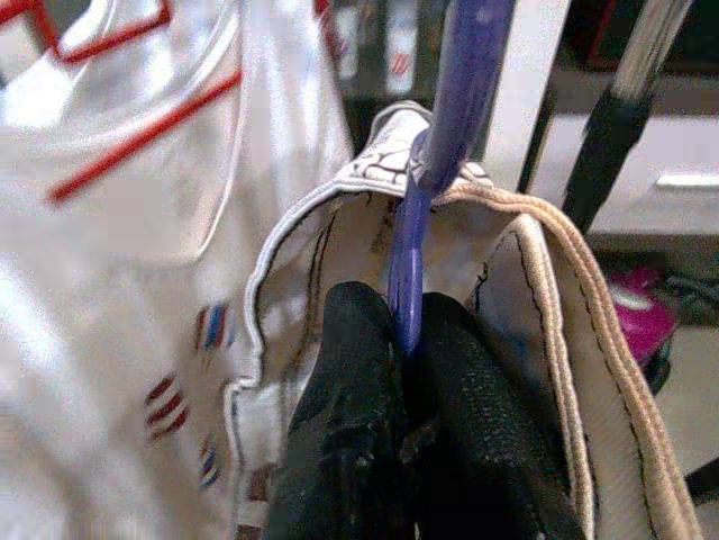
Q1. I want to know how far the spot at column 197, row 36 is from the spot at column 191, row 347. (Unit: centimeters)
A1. 20.8 centimeters.

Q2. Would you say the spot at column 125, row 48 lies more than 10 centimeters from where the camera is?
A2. Yes.

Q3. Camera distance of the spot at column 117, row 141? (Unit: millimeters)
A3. 245 millimeters.

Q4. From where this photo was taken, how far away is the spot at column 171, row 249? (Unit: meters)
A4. 0.292 meters.

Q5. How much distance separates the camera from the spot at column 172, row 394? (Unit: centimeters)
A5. 31.6 centimeters.

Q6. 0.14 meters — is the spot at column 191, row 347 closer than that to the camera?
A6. No.

